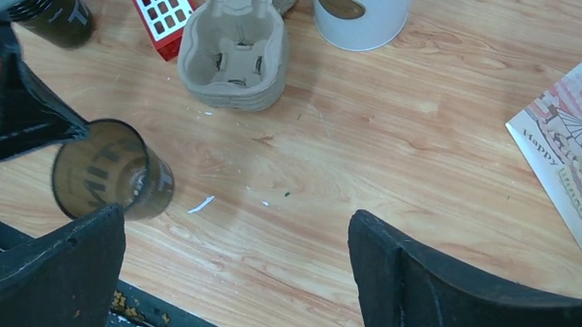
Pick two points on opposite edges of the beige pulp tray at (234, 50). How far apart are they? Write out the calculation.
True span: about 9.5 cm
Opposite edges: (196, 9), (285, 25)
Apparent span = sqrt((285 - 196)^2 + (25 - 9)^2) = 90 px
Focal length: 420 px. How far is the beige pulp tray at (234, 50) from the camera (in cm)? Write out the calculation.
Depth = focal length * true span / apparent span = 420 * 9.5 / 90 = 44.3 cm
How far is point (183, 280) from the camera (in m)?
0.45
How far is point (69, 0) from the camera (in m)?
0.47
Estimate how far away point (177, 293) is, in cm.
44.5
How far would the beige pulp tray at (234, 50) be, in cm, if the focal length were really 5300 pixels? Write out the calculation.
Depth = focal length * true span / apparent span = 5300 * 9.5 / 90 = 559.4 cm
